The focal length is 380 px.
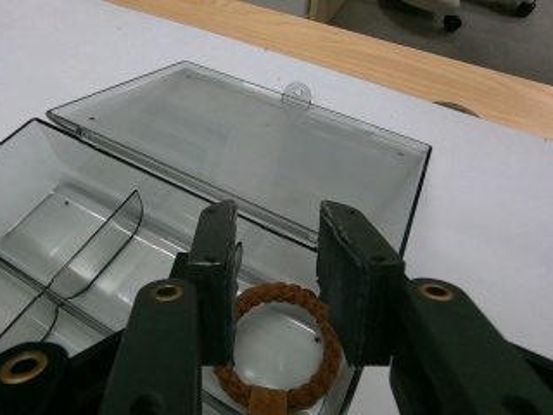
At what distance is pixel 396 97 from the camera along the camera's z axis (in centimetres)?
27.0

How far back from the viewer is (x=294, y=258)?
170 mm

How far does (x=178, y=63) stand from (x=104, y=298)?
0.189 meters

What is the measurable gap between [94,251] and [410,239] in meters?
0.156

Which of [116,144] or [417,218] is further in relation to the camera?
[417,218]

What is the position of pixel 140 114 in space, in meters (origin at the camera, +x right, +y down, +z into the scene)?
(-0.092, -0.062, 0.246)

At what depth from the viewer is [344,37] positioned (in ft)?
1.162

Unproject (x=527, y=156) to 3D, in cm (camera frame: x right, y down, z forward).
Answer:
(15.3, -3.1, 24.2)

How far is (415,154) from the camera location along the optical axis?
9.23 inches

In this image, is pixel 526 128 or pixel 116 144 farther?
pixel 526 128

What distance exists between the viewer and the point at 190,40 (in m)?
0.301

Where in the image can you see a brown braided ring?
(284, 291)

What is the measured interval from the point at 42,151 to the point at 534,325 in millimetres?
252

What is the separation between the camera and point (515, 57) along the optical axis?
4.972 feet

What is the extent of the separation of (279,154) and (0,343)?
0.543 feet

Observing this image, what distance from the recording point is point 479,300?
183 mm

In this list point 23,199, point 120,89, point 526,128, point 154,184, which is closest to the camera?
point 154,184

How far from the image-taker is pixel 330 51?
0.340 meters
